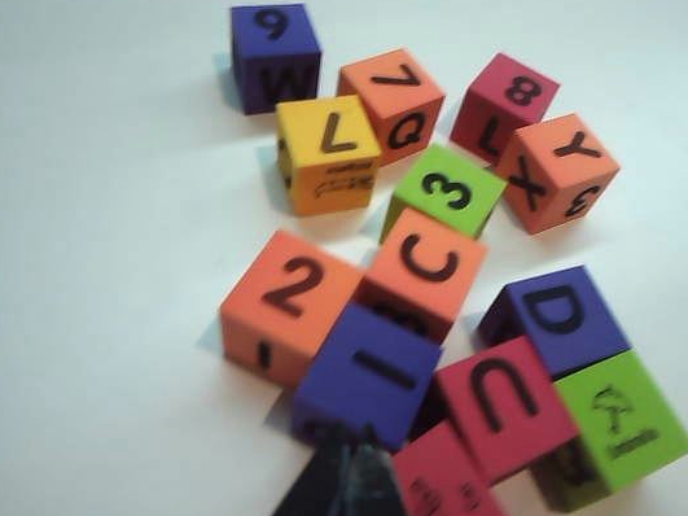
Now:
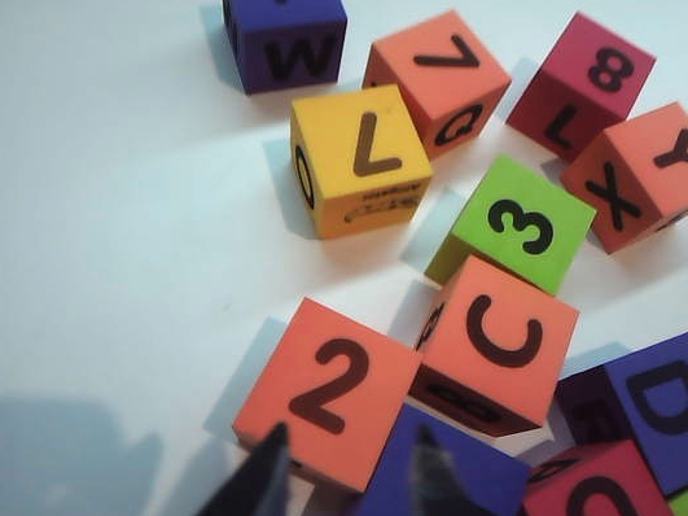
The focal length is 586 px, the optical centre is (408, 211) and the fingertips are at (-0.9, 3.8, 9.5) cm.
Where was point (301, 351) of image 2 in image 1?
[272, 264]
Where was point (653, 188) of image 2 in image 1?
[552, 170]
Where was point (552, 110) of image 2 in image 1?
[481, 124]
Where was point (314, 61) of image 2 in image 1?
[297, 86]
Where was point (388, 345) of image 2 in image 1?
[339, 263]
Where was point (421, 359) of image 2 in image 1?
[364, 274]
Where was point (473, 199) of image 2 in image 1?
[410, 172]
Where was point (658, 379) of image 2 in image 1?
[549, 296]
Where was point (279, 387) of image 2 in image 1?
[254, 286]
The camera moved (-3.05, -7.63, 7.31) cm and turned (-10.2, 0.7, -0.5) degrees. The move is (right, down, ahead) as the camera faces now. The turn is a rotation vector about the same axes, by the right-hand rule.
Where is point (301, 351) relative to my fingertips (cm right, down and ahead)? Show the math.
Same point in image 1: (272, 264)
Lens distortion: small
Corrected for the turn = (272, 264) rotated by (10.2, -0.7, 0.5) degrees = (264, 158)
Disparity in y = 158 − 351 = -193 px
Pixels from centre = 158 − 211 = -53 px
Depth = (focal length × move down − pixels from centre × move ahead) ÷ disparity = (586 × (-7.63) − (-53) × 7.31) ÷ (-193) = (-4471.18 − (-387.43)) ÷ (-193) = -4083.75 ÷ (-193) = 21.2 cm
Right of the camera = (x − centre x) × depth ÷ focal length = (301 − 408) × 21.2 ÷ 586 = -3.9 cm
Down from the camera = (y − centre y) × depth ÷ focal length = (351 − 211) × 21.2 ÷ 586 = 5.1 cm
Offset = (right, down, depth) − fingertips = (-3.9, 5.1, 21.2) − (-0.9, 3.8, 9.5) = (-3.0, 1.3, 11.7) cm
Between the fingers? no
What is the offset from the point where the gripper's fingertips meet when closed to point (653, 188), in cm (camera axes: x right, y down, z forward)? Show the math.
Same point in image 1: (552, 170)
Lens distortion: small
Corrected for the turn = (552, 170) rotated by (10.2, -0.7, 0.5) degrees = (549, 64)
Disparity in y = 64 − 188 = -124 px
Pixels from centre = 64 − 211 = -147 px
Depth = (focal length × move down − pixels from centre × move ahead) ÷ disparity = (586 × (-7.63) − (-147) × 7.31) ÷ (-124) = (-4471.18 − (-1074.57)) ÷ (-124) = -3396.61 ÷ (-124) = 27.4 cm
Right of the camera = (x − centre x) × depth ÷ focal length = (653 − 408) × 27.4 ÷ 586 = 11.5 cm
Down from the camera = (y − centre y) × depth ÷ focal length = (188 − 211) × 27.4 ÷ 586 = -1.1 cm
Offset = (right, down, depth) − fingertips = (11.5, -1.1, 27.4) − (-0.9, 3.8, 9.5) = (12.4, -4.9, 17.9) cm
Between the fingers? no
